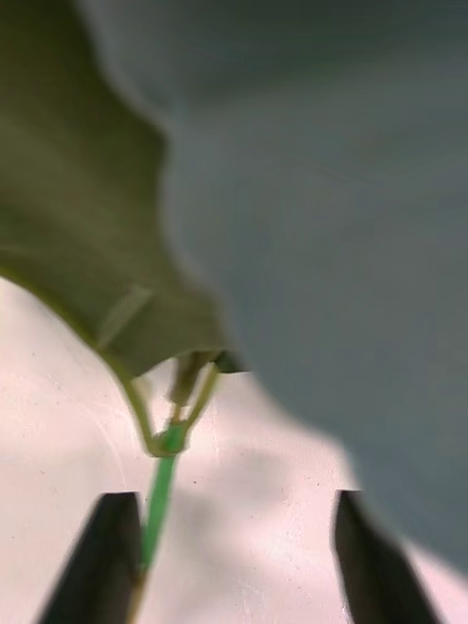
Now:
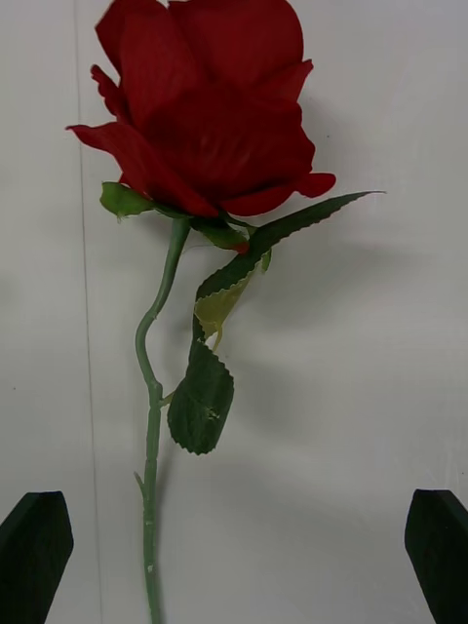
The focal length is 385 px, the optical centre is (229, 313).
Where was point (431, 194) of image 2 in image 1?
out of view
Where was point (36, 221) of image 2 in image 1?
out of view
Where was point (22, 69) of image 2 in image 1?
out of view
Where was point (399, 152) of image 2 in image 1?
out of view
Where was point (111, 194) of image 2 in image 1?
out of view
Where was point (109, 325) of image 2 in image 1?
out of view
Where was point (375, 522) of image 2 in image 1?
[343, 237]
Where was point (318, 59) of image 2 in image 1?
out of view
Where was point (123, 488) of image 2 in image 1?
out of view
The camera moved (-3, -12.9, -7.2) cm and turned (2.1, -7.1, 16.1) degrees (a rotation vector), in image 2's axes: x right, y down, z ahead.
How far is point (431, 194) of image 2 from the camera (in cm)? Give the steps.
Match in image 1: out of view, so can't triangulate
Depth ≈ 15.5 cm
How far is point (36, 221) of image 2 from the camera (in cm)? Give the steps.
Match in image 1: out of view, so can't triangulate
Depth ≈ 18.8 cm
